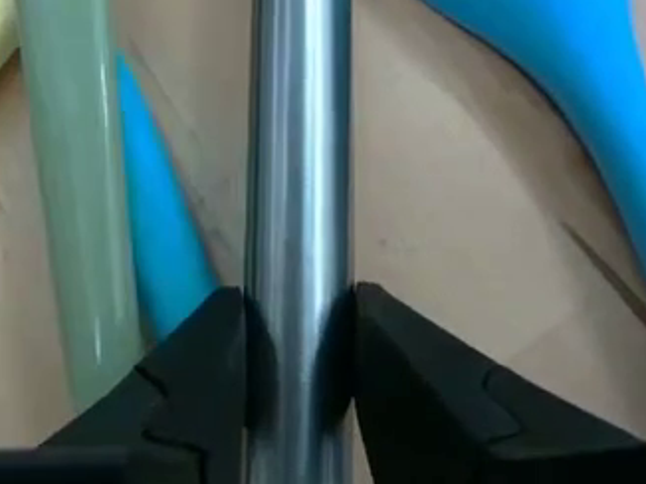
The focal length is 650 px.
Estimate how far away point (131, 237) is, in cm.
12.2
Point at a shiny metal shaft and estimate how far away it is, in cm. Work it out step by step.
Location: (298, 282)
Endpoints: (246, 242), (349, 242)
Span in pixels = 349 - 246 = 103 px
Real span ~ 1.7 cm
Distance = focal length * real span / span in pixels = 650 * 1.7 / 103 = 10.7 cm
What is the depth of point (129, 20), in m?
0.141
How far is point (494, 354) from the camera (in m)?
0.118
